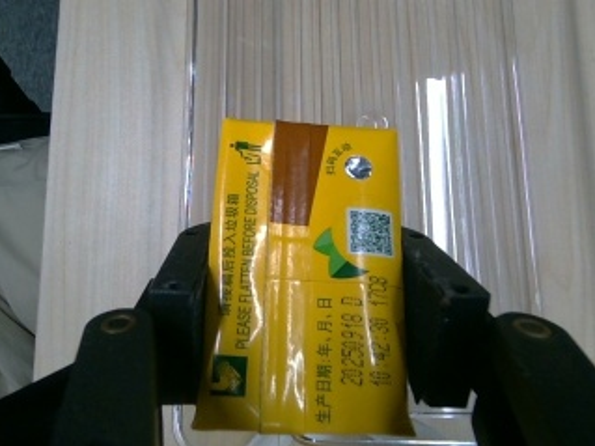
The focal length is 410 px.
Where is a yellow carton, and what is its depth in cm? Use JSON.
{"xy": [304, 372], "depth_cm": 6.6}
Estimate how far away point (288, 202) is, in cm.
7.4
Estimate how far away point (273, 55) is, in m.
0.22
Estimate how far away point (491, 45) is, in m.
0.21
